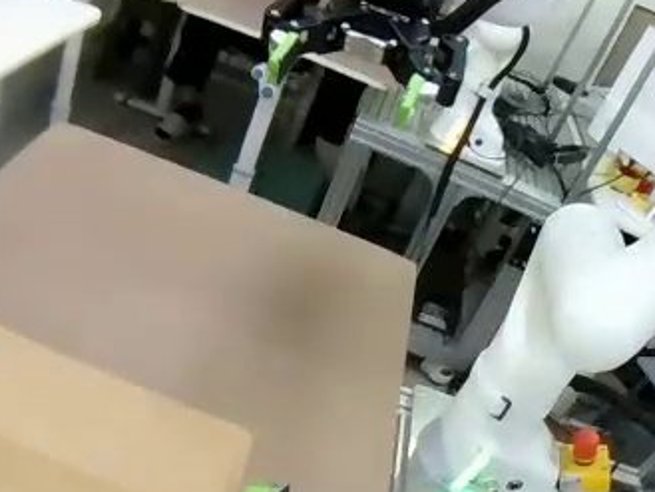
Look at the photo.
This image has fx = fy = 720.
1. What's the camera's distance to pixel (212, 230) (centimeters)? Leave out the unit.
96.2
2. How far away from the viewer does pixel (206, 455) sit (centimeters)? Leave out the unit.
54.3
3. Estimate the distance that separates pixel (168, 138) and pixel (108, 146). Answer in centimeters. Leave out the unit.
165.3
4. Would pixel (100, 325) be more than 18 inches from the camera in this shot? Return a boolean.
True
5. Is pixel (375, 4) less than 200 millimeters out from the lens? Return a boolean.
False
